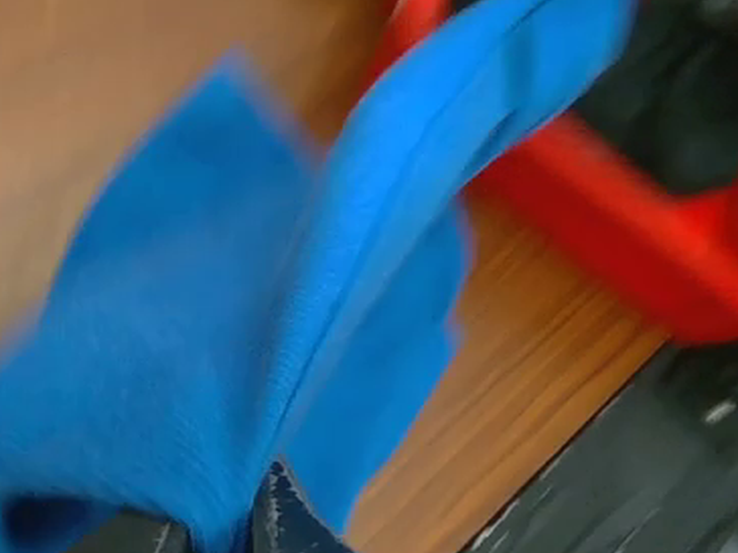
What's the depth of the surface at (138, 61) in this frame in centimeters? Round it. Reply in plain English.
The photo places the surface at (138, 61) at a depth of 36 centimetres.

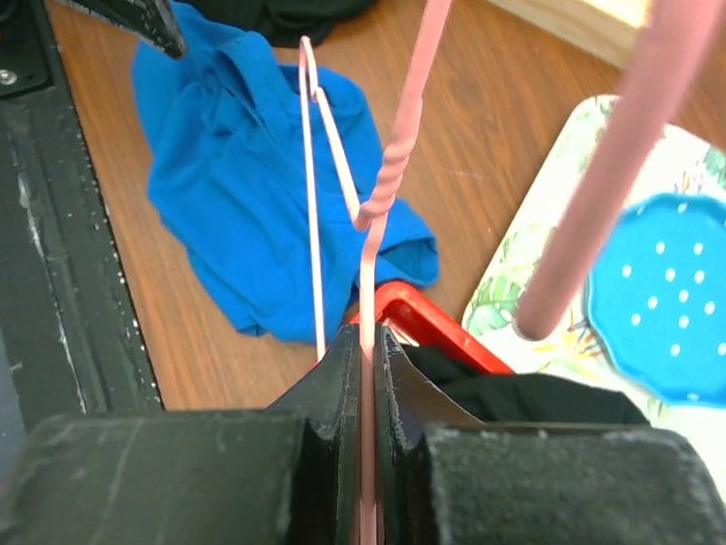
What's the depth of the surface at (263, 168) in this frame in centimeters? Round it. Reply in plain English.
The photo places the surface at (263, 168) at a depth of 41 centimetres.

